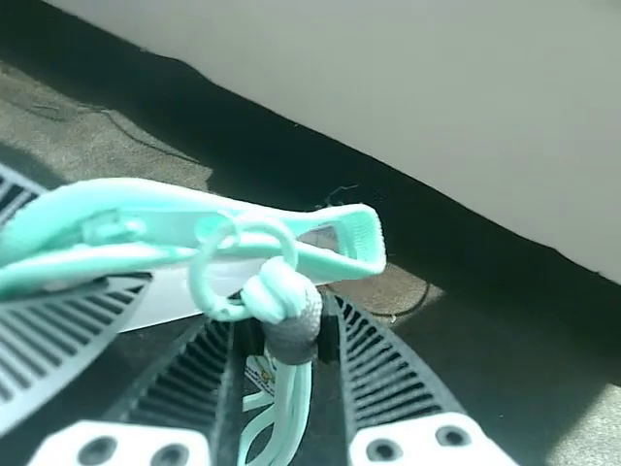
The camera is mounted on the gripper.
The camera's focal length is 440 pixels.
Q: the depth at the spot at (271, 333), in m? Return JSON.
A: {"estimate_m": 0.115}
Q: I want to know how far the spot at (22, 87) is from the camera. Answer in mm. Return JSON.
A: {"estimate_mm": 426}
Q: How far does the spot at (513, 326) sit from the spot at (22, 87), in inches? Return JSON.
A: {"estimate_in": 19.7}
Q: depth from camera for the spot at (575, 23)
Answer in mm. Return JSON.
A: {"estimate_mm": 291}
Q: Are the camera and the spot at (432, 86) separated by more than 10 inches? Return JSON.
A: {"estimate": true}
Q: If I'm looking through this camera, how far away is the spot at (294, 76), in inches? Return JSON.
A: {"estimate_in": 16.1}
